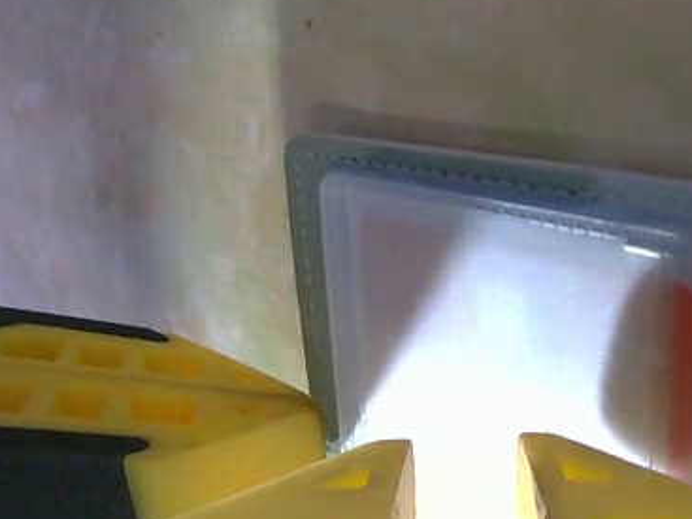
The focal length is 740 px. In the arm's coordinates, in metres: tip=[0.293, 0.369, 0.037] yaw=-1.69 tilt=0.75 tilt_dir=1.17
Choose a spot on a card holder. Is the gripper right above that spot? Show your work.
Card holder: at (411, 170)
Where the gripper would land: (562, 402)
Gap right in the image ≈ -0.028 m
Gap up in the image ≈ 0.032 m
Image right, in the arm's axes = (cos(yaw), sin(yaw)) = (cos(-1.69), sin(-1.69)) = (-0.119, -0.993)
Image up, in the arm's axes = (-sin(yaw), cos(yaw)) = (0.993, -0.119)
Move = gap right × image right + gap up × image up = -0.028 × (-0.119, -0.993) + 0.032 × (0.993, -0.119) = (0.035, 0.024) m
Goal = tip + move = (0.293, 0.369) + (0.035, 0.024) = (0.328, 0.393) m
Length of the move = √(0.035² + 0.024²) = 0.042 m
Lined up (within 0.02 m)? 0.042 ≥ 0.02, so no
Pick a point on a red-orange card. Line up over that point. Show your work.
Red-orange card: at (687, 370)
Where the gripper would land: (562, 402)
Gap right in the image ≈ 0.020 m
Gap up in the image ≈ 0.012 m
Image right, in the arm's axes = (cos(yaw), sin(yaw)) = (cos(-1.69), sin(-1.69)) = (-0.119, -0.993)
Image up, in the arm's axes = (-sin(yaw), cos(yaw)) = (0.993, -0.119)
Move = gap right × image right + gap up × image up = 0.020 × (-0.119, -0.993) + 0.012 × (0.993, -0.119) = (0.010, -0.021) m
Goal = tip + move = (0.293, 0.369) + (0.010, -0.021) = (0.303, 0.348) m
Length of the move = √(0.010² + (-0.021)²) = 0.023 m
Already lined up (within 0.02 m)? 0.023 ≥ 0.02, so no
